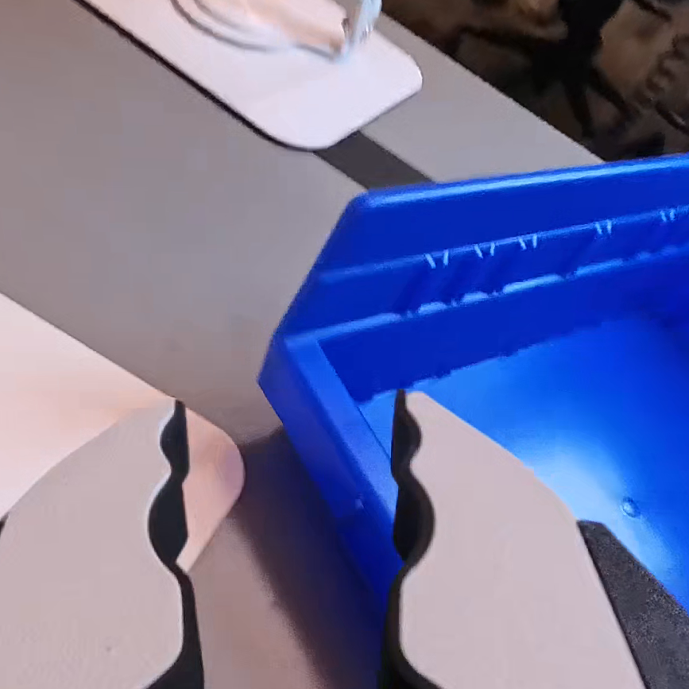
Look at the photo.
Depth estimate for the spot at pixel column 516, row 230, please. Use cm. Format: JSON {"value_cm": 25.3}
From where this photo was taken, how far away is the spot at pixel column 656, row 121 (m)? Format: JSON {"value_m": 2.610}
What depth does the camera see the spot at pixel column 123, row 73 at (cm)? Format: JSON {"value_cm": 37.0}
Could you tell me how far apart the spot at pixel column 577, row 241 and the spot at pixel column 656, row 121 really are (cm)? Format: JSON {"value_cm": 263.5}
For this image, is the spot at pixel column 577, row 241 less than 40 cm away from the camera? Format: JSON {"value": true}
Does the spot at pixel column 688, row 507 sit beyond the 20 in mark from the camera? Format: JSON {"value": false}
